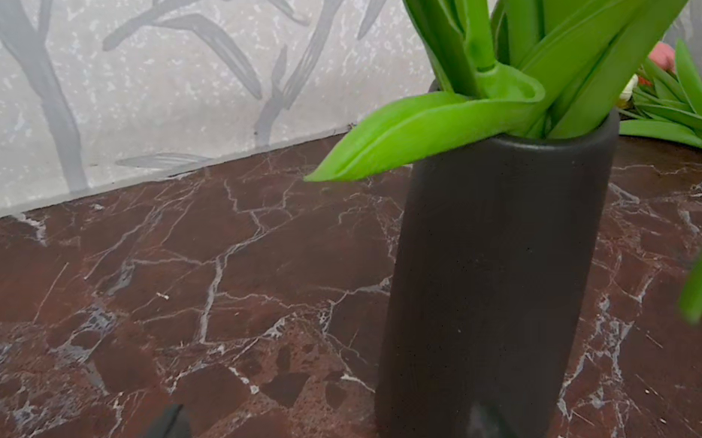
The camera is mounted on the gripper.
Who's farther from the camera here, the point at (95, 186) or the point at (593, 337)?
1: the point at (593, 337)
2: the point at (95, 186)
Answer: 2
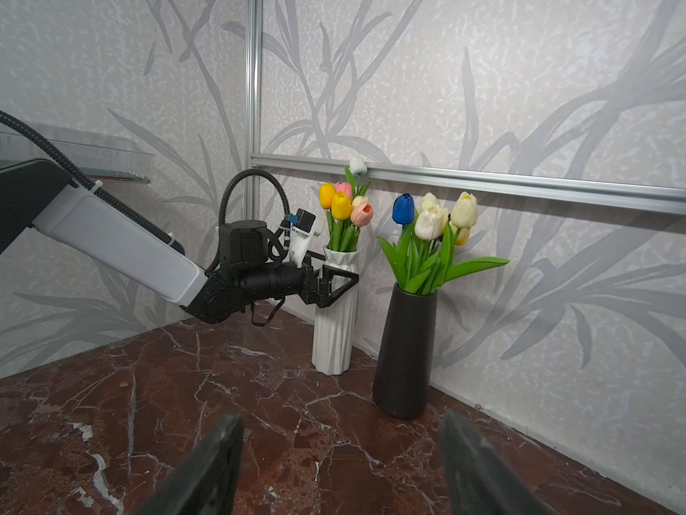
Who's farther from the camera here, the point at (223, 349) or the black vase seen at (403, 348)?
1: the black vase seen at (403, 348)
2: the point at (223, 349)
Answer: 2
